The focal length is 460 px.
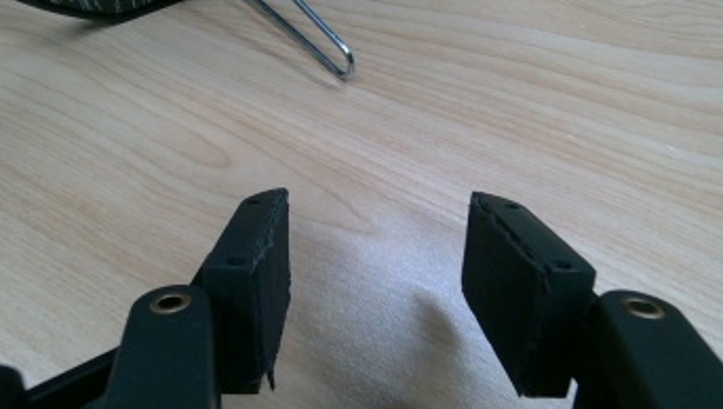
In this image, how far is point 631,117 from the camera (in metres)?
0.161

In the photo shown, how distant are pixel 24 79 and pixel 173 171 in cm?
6.9

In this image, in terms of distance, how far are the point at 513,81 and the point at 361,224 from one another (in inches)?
3.24

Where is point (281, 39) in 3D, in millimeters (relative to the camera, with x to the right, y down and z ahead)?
(-30, -61, 169)

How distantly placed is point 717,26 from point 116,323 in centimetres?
24.4

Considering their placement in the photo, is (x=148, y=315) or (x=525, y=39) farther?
(x=525, y=39)

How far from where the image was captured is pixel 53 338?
0.106 m

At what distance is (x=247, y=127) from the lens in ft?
0.477

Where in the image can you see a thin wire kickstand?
[310,24]

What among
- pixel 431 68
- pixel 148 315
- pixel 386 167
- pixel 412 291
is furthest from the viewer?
pixel 431 68

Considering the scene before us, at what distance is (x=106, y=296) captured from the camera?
0.368ft

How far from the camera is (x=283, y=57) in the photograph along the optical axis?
6.44 inches

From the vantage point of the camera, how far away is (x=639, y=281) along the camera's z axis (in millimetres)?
127

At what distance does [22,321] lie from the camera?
0.107 m

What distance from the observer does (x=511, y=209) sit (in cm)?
9.0

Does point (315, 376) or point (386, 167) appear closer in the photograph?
point (315, 376)

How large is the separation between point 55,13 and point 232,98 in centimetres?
6.8

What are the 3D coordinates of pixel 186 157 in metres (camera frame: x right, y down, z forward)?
(-0.053, -0.014, 0.137)
